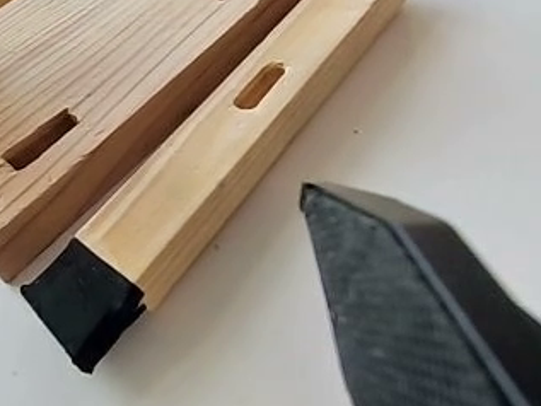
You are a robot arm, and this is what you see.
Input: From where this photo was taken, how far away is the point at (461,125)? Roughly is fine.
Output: About 20 cm.
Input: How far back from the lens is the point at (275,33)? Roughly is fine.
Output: About 21 cm.
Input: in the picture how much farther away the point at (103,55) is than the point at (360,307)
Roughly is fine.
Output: About 12 cm.
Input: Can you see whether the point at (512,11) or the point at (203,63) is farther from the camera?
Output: The point at (512,11).
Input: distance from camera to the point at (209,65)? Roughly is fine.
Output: About 20 cm.
